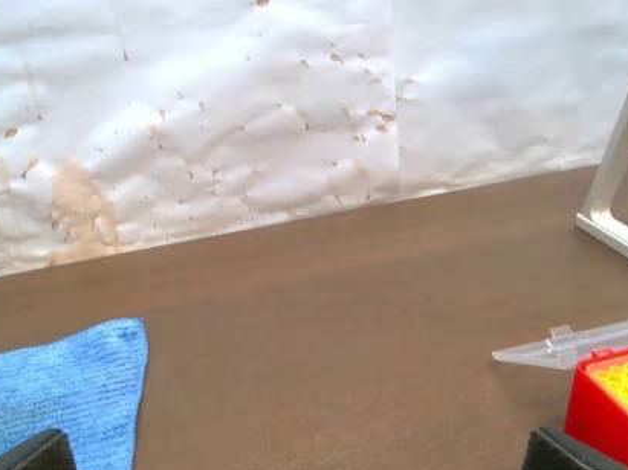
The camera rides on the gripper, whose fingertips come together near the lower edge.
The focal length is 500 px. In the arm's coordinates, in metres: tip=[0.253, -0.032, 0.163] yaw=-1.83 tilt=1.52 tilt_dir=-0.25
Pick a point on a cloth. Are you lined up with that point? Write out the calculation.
Cloth: pixel (63, 383)
Where the gripper would land if it went straight down: below the image
Offset right in the image ≈ -0.210 m
Offset up in the image ≈ 0.218 m
Image right, in the arm's axes = (cos(yaw), sin(yaw)) = (cos(-1.83), sin(-1.83)) = (-0.256, -0.967)
Image up, in the arm's axes = (-sin(yaw), cos(yaw)) = (0.967, -0.256)
Move = offset right × image right + offset up × image up = -0.210 × (-0.256, -0.967) + 0.218 × (0.967, -0.256) = (0.265, 0.147) m
New position = tip + move = (0.253, -0.032) + (0.265, 0.147) = (0.518, 0.115) m
Distance to move = √(0.265² + 0.147²) = 0.303 m
Lined up (within 0.02 m)? 0.303 ≥ 0.02, so no
